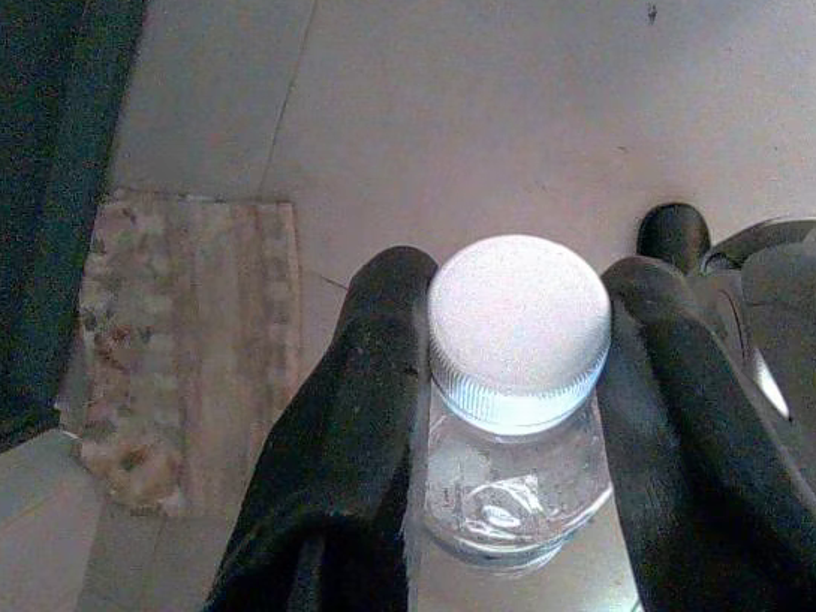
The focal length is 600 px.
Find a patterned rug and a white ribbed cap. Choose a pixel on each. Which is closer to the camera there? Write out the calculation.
Patterned rug: at (190, 282), depth ≈ 71.7 cm
White ribbed cap: at (520, 311), depth ≈ 8.5 cm
Compare the depths: 8.5 < 71.7
Closer to the camera: white ribbed cap
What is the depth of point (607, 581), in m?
0.69
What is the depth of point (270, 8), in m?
0.65
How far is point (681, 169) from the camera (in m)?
0.60
